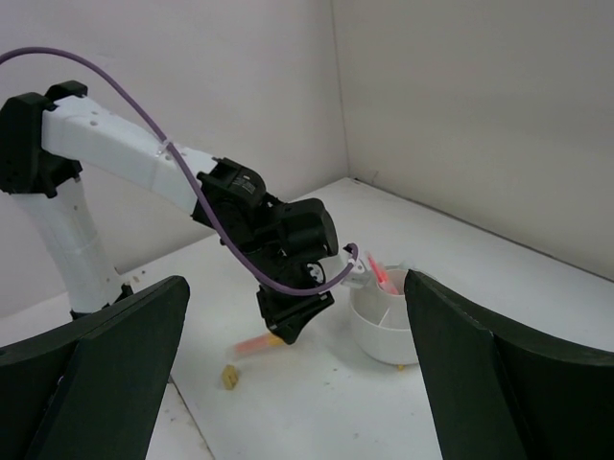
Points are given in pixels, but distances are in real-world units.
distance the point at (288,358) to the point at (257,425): 11.7 centimetres
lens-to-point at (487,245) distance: 79.8 centimetres
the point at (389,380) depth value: 54.9 centimetres
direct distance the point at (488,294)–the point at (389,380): 26.1 centimetres
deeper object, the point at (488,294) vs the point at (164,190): the point at (488,294)
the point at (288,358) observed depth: 60.5 centimetres
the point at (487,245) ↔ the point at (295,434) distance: 55.2 centimetres
